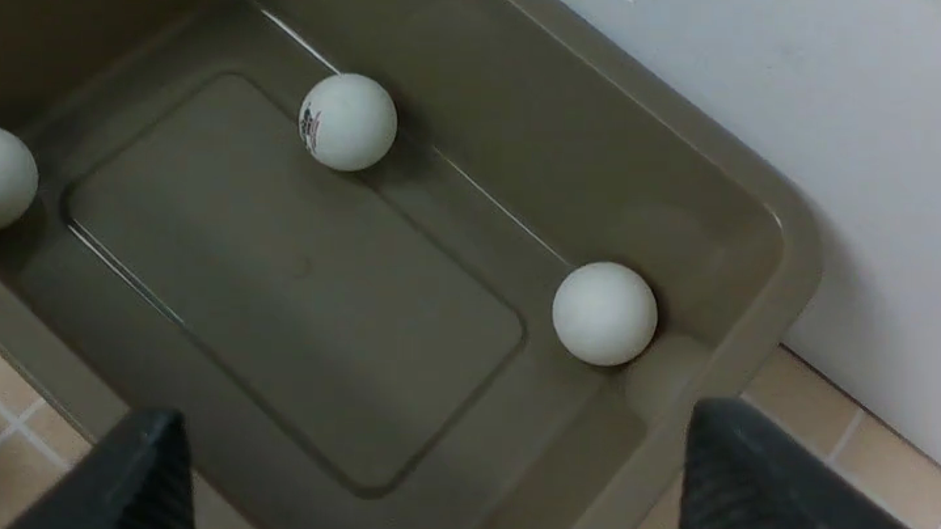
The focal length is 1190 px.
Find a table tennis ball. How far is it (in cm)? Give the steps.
Pixel: (606, 300)
Endpoints: (553, 314), (657, 314)
Size in the image = 657 - 553 = 104 px
Actual size ≈ 3.9 cm
Distance from the camera = focal length · actual size / size in the image = 1190 · 3.9 / 104 = 44.6 cm
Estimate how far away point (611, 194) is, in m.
0.464
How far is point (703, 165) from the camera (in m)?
0.427
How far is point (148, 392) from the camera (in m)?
0.440
